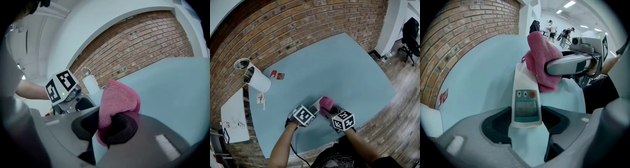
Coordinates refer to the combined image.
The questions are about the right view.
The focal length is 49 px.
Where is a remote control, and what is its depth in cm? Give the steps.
Position in the image: (525, 98)
Edges: (512, 95), (539, 94)
Apparent size = sqrt((539 - 512)^2 + (95 - 94)^2) = 27 px
Physical size ≈ 5.7 cm
Depth = focal length * physical size / apparent size = 49 * 5.7 / 27 = 10.3 cm
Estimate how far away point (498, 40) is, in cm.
30.3
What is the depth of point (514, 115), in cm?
7.9
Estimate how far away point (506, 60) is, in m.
0.173
